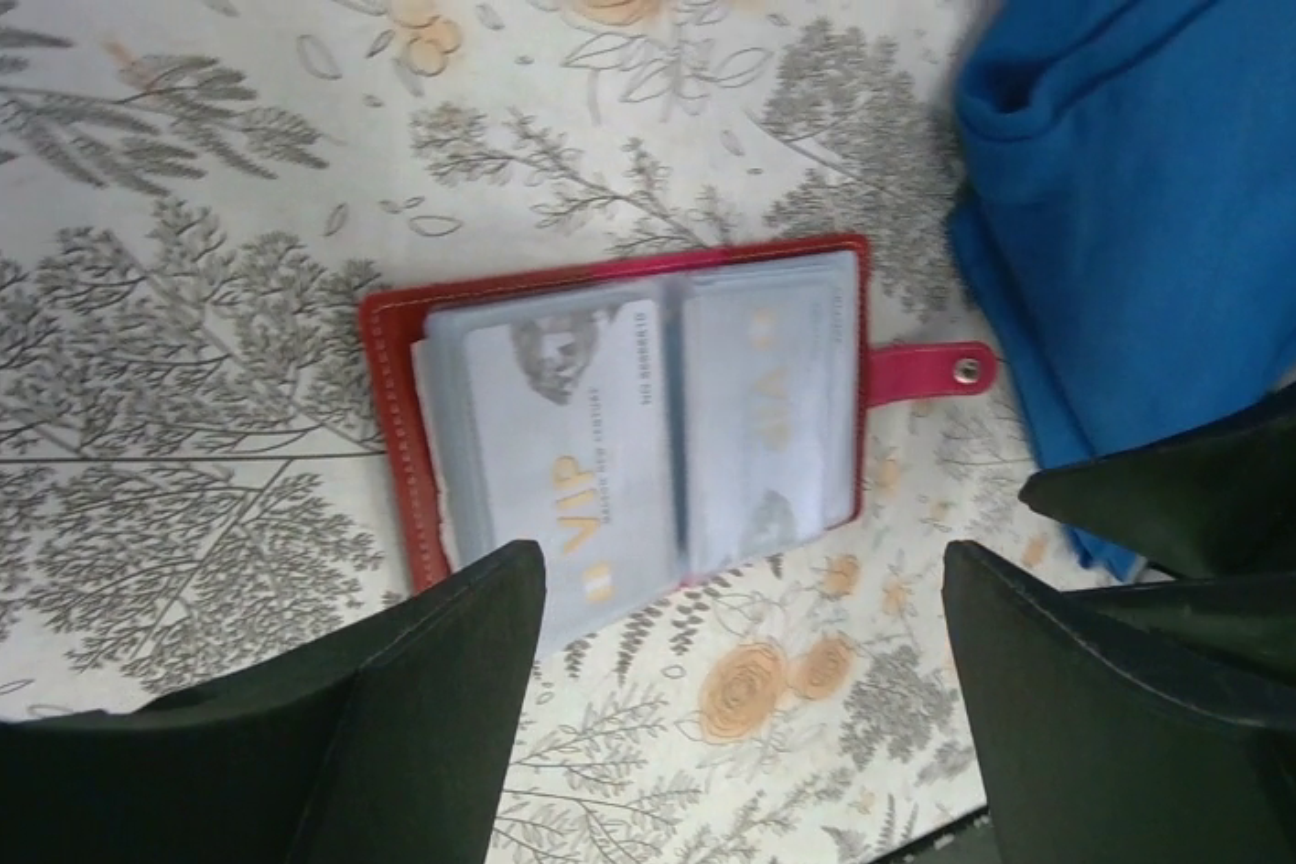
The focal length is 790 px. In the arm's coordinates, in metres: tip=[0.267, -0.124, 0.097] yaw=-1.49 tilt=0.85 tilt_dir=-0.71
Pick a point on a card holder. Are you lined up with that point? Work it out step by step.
Card holder: pixel (621, 401)
Going straight down, the gripper lands at: (575, 452)
Gap right in the picture: about 0.015 m
Gap up in the picture: about 0.011 m
Picture right, in the arm's axes = (cos(yaw), sin(yaw)) = (cos(-1.49), sin(-1.49)) = (0.081, -0.997)
Picture up, in the arm's axes = (-sin(yaw), cos(yaw)) = (0.997, 0.081)
Move = gap right * picture right + gap up * picture up = 0.015 * (0.081, -0.997) + 0.011 * (0.997, 0.081) = (0.012, -0.014) m
New position = tip + move = (0.267, -0.124) + (0.012, -0.014) = (0.279, -0.138) m
Distance to move = sqrt(0.012^2 + (-0.014)^2) = 0.018 m
Lined up (within 0.02 m)? 0.018 < 0.02, so yes
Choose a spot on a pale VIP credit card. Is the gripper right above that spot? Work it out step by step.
Pale VIP credit card: pixel (562, 367)
Going straight down, the gripper lands at: (575, 452)
Gap right in the picture: about -0.001 m
Gap up in the picture: about 0.023 m
Picture right, in the arm's axes = (cos(yaw), sin(yaw)) = (cos(-1.49), sin(-1.49)) = (0.081, -0.997)
Picture up, in the arm's axes = (-sin(yaw), cos(yaw)) = (0.997, 0.081)
Move = gap right * picture right + gap up * picture up = -0.001 * (0.081, -0.997) + 0.023 * (0.997, 0.081) = (0.023, 0.003) m
New position = tip + move = (0.267, -0.124) + (0.023, 0.003) = (0.290, -0.121) m
Distance to move = sqrt(0.023^2 + 0.003^2) = 0.023 m
Lined up (within 0.02 m)? 0.023 >= 0.02, so no
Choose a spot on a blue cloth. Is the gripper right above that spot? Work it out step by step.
Blue cloth: pixel (1166, 218)
Going straight down, the gripper lands at: (575, 452)
Gap right in the picture: about 0.257 m
Gap up in the picture: about 0.054 m
Picture right, in the arm's axes = (cos(yaw), sin(yaw)) = (cos(-1.49), sin(-1.49)) = (0.081, -0.997)
Picture up, in the arm's axes = (-sin(yaw), cos(yaw)) = (0.997, 0.081)
Move = gap right * picture right + gap up * picture up = 0.257 * (0.081, -0.997) + 0.054 * (0.997, 0.081) = (0.075, -0.252) m
New position = tip + move = (0.267, -0.124) + (0.075, -0.252) = (0.342, -0.376) m
Distance to move = sqrt(0.075^2 + (-0.252)^2) = 0.263 m
Lined up (within 0.02 m)? 0.263 >= 0.02, so no
